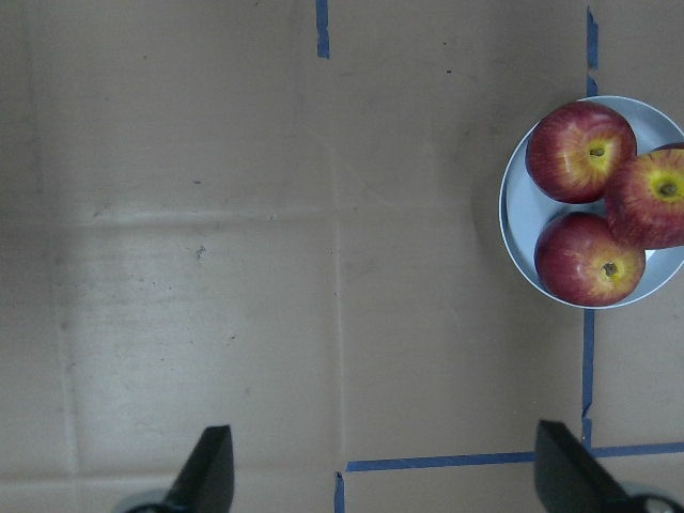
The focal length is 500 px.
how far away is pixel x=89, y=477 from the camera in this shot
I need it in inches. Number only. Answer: 17.6
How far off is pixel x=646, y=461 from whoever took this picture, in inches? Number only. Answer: 18.3
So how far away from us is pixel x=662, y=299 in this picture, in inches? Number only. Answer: 17.6
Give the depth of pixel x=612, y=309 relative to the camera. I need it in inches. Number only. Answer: 17.6
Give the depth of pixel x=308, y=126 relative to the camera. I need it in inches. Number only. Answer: 16.6
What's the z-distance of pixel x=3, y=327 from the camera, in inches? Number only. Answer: 17.0
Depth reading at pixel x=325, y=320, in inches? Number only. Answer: 17.3
